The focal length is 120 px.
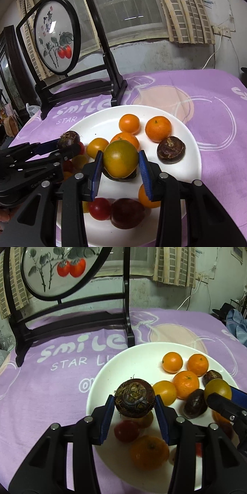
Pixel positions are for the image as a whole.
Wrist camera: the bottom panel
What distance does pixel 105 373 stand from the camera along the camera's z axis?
0.172 meters

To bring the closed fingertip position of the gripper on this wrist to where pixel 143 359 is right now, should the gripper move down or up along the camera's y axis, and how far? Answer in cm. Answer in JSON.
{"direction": "up", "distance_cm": 5.2}

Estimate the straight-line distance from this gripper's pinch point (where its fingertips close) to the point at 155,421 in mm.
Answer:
51

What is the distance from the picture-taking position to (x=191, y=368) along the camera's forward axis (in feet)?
0.600

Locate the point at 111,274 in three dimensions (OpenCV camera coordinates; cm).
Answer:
(-10.4, -66.7, 60.9)

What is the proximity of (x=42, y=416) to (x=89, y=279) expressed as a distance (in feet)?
0.865

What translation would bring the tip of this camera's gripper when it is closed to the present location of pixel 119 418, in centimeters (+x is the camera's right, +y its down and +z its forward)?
(-1.7, 3.3, 1.7)

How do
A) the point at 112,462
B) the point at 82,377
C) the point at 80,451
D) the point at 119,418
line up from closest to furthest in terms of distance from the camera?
the point at 80,451
the point at 112,462
the point at 119,418
the point at 82,377

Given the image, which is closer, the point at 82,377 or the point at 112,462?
the point at 112,462

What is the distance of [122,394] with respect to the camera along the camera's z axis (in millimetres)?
114

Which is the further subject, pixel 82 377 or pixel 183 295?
pixel 183 295

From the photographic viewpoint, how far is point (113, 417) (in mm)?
150

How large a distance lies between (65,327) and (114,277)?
0.651m

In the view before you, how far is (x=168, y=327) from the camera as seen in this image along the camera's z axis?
291mm

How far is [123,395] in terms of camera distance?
113mm

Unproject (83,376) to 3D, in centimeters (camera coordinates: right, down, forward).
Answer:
(-7.2, 1.1, 20.2)

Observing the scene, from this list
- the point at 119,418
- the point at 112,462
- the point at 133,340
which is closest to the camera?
the point at 112,462

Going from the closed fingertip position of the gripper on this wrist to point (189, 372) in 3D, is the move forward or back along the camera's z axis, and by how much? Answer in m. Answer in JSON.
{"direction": "forward", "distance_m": 0.021}

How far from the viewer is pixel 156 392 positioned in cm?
14.3

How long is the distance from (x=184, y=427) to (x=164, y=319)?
33.8cm

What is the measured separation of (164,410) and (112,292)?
87.2 cm

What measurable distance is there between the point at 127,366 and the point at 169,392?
0.084 m

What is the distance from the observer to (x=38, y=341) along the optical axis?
303mm

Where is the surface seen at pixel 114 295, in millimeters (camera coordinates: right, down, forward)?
(-25, -174, 231)

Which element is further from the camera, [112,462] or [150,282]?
[150,282]

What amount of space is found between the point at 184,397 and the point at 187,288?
999 mm

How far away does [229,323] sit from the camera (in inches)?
23.16
